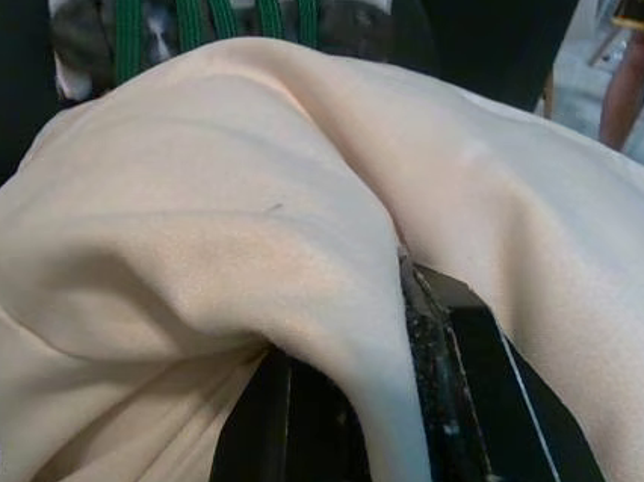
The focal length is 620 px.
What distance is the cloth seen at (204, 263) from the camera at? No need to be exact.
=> 7 cm
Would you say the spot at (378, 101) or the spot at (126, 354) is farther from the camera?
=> The spot at (378, 101)
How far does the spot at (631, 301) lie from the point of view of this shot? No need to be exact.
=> 8 cm
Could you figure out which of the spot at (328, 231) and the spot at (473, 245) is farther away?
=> The spot at (473, 245)
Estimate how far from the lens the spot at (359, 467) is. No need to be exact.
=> 6 cm
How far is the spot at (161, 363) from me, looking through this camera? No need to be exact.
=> 9 cm
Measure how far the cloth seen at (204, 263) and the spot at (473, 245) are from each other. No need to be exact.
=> 5 cm
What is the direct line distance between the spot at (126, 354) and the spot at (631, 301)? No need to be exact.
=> 7 cm
